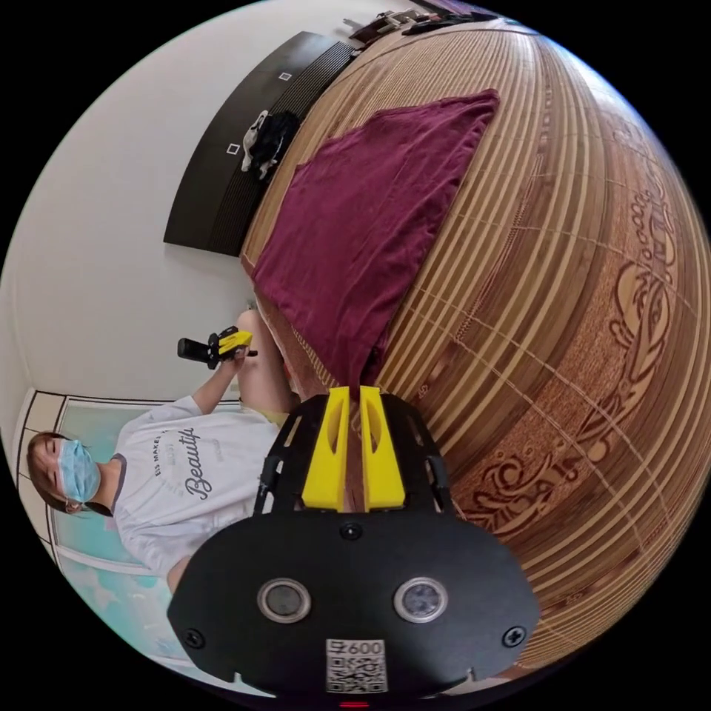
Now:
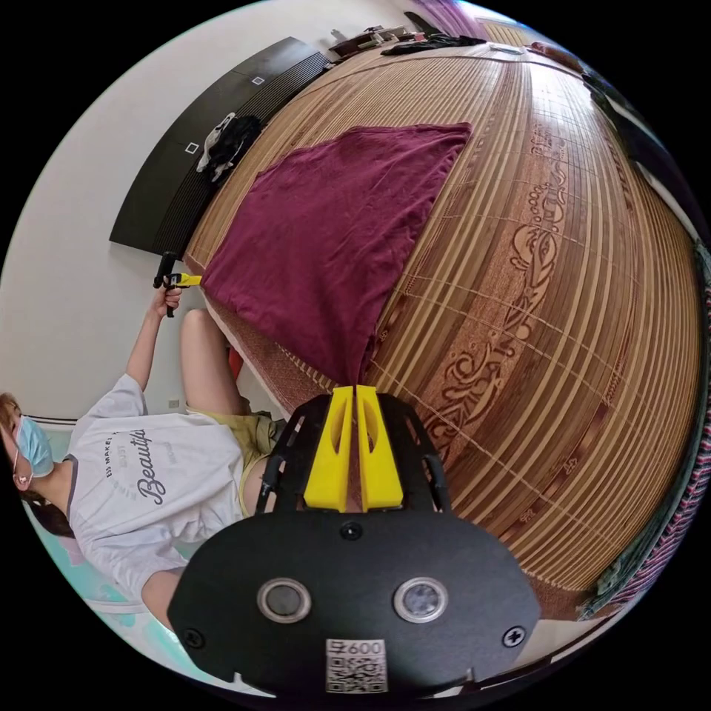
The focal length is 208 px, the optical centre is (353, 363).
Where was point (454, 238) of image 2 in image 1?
[531, 269]
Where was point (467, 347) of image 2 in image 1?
[521, 451]
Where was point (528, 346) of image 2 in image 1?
[596, 472]
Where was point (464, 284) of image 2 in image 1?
[536, 350]
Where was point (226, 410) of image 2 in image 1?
[277, 408]
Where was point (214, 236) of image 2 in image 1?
[263, 236]
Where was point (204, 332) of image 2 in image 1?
[257, 332]
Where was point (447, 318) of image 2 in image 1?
[505, 401]
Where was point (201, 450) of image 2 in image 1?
[248, 449]
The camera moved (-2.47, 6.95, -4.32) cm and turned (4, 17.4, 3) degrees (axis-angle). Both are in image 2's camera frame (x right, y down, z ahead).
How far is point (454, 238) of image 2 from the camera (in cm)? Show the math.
In image 1: (531, 269)
Lens distortion: too large to triangulate
Depth ≈ 18.1 cm
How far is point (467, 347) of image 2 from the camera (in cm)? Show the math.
In image 1: (521, 451)
Lens distortion: too large to triangulate
Depth ≈ 16.1 cm
